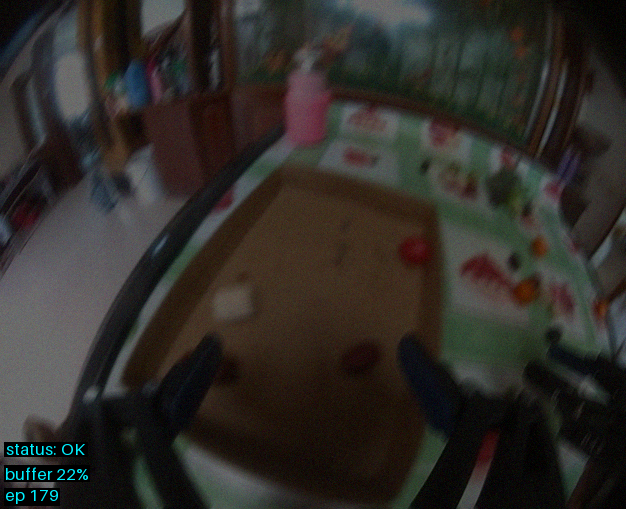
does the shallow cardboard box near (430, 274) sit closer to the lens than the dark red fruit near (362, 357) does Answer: No
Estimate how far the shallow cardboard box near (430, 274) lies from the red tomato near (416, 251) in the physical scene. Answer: About 1.1in, straight-line.
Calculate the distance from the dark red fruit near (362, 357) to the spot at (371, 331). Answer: Roughly 1.4in.
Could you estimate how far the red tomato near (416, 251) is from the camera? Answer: Close to 8.8in.
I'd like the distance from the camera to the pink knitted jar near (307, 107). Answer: It's 13.8in away.
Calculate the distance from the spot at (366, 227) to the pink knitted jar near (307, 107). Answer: Roughly 10.1in in a straight line.
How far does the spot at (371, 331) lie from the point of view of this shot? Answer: The depth is 7.6in.
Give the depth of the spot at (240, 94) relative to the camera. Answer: 40.5in or so.
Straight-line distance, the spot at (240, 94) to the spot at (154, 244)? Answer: Around 48.4in.
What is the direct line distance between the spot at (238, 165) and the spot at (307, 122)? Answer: ~5.9in
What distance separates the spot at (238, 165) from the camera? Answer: 13.7in.
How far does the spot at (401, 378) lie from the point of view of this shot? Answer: About 6.6in.
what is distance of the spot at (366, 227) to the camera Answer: I'd estimate 10.7in.
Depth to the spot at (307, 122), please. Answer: Somewhere near 14.7in.
